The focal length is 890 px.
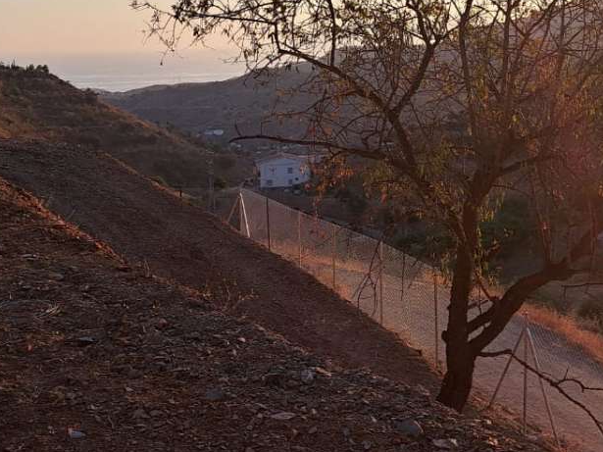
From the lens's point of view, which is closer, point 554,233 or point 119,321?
point 119,321

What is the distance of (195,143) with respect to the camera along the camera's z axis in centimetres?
5558

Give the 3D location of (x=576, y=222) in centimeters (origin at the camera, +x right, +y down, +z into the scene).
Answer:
(310, -5, 985)

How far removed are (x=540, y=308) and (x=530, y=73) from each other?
1742 centimetres

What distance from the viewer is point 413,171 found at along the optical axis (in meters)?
9.34

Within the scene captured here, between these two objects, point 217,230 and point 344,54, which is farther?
point 217,230

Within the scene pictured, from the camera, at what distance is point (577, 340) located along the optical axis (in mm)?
21110

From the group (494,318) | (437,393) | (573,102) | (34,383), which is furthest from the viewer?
(437,393)

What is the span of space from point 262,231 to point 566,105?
552 inches

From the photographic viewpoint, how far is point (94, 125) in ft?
161

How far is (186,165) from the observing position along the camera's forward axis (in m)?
44.2

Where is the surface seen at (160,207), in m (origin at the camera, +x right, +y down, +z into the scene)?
(-2.96, -0.43, 19.07)

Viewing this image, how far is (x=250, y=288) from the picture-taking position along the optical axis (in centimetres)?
1608

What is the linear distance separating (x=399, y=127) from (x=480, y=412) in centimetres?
474

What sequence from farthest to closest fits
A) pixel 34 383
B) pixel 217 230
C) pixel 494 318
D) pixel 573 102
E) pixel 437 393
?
1. pixel 217 230
2. pixel 437 393
3. pixel 494 318
4. pixel 573 102
5. pixel 34 383

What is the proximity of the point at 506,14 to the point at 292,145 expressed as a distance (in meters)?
2.94

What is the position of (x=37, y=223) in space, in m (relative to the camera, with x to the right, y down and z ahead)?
(-3.50, -0.07, 12.18)

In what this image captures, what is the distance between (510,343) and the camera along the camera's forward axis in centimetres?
1850

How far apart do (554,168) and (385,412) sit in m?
3.57

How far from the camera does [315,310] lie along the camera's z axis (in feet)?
53.8

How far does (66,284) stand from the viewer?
954 centimetres

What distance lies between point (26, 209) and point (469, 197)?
6713 mm

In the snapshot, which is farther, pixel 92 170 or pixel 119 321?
pixel 92 170
